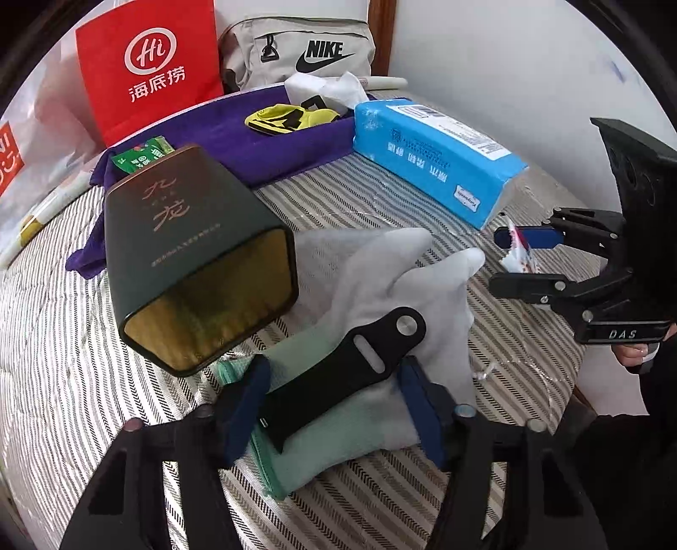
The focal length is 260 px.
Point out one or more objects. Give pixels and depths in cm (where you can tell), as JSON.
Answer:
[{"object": "blue tissue pack", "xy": [431, 161], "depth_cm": 18.1}, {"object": "red bag", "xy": [152, 67]}, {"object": "dark green box", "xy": [183, 237], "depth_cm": 8.5}, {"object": "green packet", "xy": [140, 153], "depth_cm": 18.5}, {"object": "black strap", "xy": [351, 368], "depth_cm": 11.4}, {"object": "purple towel", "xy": [237, 139], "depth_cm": 25.0}]

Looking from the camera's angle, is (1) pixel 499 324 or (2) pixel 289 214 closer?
(1) pixel 499 324

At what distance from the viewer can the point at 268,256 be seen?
10.1 centimetres

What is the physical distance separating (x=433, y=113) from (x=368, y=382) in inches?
9.87

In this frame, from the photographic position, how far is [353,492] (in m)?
0.094

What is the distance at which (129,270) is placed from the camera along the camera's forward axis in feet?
0.252

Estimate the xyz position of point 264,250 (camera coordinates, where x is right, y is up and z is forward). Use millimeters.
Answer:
(-27, 16, 96)

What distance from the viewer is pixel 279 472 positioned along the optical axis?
94mm

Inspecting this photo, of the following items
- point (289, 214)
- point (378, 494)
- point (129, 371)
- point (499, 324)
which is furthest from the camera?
point (289, 214)

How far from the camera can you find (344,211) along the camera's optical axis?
0.628 ft

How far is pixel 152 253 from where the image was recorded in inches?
3.19

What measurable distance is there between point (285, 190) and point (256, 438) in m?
0.183

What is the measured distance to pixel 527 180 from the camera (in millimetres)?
276

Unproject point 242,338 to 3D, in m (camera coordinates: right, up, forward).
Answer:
(-0.048, -0.024, 0.129)

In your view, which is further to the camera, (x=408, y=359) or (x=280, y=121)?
(x=280, y=121)

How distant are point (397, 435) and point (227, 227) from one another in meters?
0.115

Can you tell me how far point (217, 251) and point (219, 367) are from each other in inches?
2.45

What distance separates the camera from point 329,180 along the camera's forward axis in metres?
0.214
